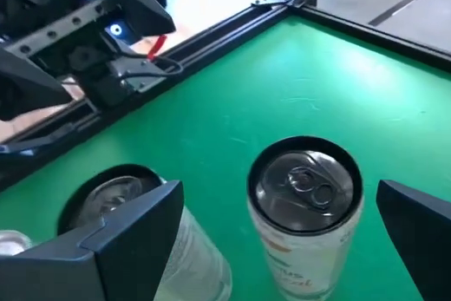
In the wrist cam view, is the can seen at column 305, row 203 up or down from where the gripper points, and by how much?
Down: 0.010 meters.
right of the claw: the silver canned beverage seen at column 6, row 243?
[1] Yes
[2] No
[2]
How far must the arm move sideways so the gripper is aligned with the can seen at column 305, row 203?
Right: 0.009 meters.
For the gripper to line up with the silver canned beverage seen at column 6, row 243, what vertical move in the gripper frame is needed?
[1] down: 0.046 meters
[2] up: 0.046 meters
[1]
Along the approach axis, how far is the can seen at column 305, row 203 ahead of the jaws?
0.010 meters.
